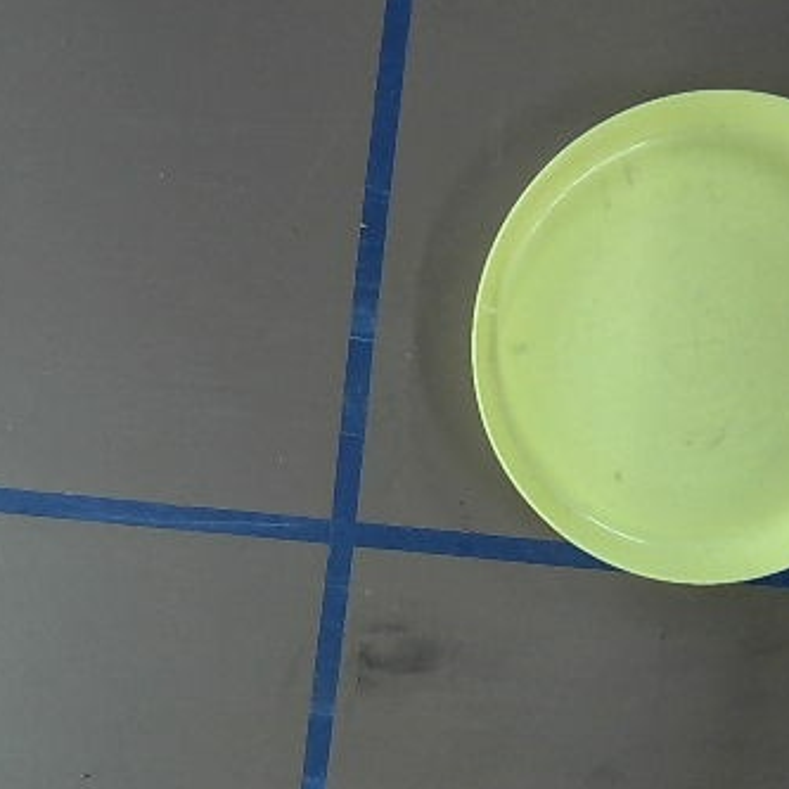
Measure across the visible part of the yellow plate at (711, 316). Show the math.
Actual span ≈ 18.6 cm
Edge pixels: (711, 91), (711, 581)
Span in pixels = 581 - 91 = 490 px
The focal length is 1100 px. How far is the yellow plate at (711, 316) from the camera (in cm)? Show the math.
Distance from the camera = focal length · actual span / span in pixels = 1100 · 18.6 / 490 = 41.8 cm
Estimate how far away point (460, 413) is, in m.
0.433
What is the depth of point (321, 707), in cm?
44.6
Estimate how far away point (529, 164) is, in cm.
42.3
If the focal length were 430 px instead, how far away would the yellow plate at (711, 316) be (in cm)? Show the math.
Distance from the camera = focal length · actual span / span in pixels = 430 · 18.6 / 490 = 16.3 cm
